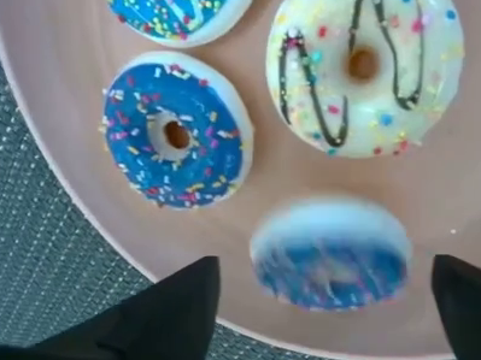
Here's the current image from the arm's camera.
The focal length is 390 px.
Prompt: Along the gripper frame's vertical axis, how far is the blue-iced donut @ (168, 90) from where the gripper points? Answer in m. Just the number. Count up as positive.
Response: 0.049

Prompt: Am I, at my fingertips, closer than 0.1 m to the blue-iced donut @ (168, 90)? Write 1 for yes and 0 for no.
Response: 1

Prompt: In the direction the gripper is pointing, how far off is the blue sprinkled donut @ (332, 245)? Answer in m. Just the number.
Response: 0.006

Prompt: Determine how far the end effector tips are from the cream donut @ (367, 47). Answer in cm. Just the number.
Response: 6.0

